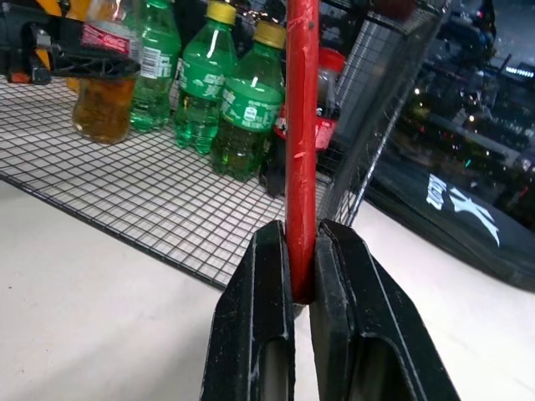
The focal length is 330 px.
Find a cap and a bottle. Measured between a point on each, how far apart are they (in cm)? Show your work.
Cap: pixel (270, 33), depth ≈ 29.9 cm
Bottle: pixel (253, 92), depth ≈ 31.5 cm
Difference in the image plane ≈ 5.1 cm
Depth difference = 31.5 − 29.9 = 1.6 cm
Total distance = √(difference in the image plane² + depth difference²) = √(5.1² + 1.6²) = 5.3 cm
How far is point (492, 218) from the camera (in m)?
0.48
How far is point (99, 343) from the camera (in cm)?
16.3
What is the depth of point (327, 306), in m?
0.07
